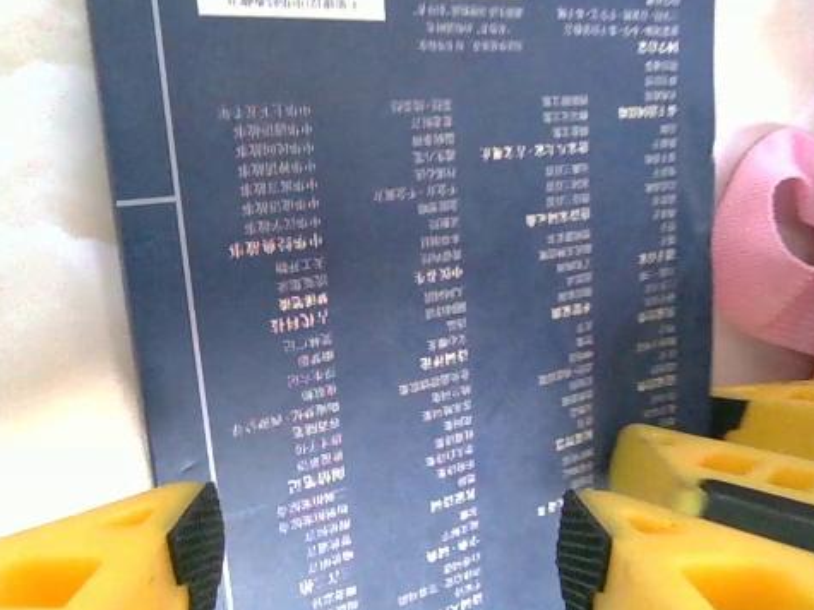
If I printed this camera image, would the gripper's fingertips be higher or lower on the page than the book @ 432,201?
lower

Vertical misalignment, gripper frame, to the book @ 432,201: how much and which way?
2.5 centimeters up

